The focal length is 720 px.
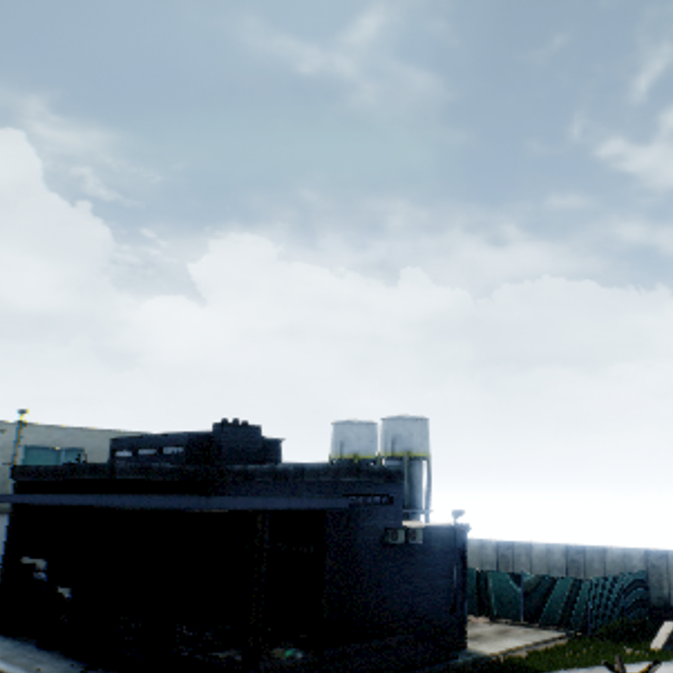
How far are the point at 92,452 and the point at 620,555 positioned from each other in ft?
108

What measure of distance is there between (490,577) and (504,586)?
915 millimetres

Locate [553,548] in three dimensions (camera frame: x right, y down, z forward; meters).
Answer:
(13.02, 12.76, 41.01)

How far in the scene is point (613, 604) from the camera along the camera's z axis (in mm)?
33841

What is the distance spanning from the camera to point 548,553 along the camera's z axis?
135 feet

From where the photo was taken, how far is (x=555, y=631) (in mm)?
32651

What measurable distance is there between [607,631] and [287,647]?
54.0 feet

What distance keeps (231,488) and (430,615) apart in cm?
945

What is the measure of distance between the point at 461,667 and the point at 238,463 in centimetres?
1272

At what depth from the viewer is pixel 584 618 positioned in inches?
1273

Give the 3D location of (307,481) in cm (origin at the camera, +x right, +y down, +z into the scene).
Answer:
(-79, 548, 2684)

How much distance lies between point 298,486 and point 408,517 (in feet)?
109

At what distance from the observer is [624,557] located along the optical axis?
37.6 m

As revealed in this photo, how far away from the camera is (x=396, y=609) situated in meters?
27.2

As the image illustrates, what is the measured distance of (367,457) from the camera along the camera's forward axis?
6429 cm

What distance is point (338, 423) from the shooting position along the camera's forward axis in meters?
65.2

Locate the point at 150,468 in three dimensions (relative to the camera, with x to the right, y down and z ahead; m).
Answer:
(-7.02, 5.40, 30.00)

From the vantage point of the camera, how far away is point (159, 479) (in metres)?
30.2
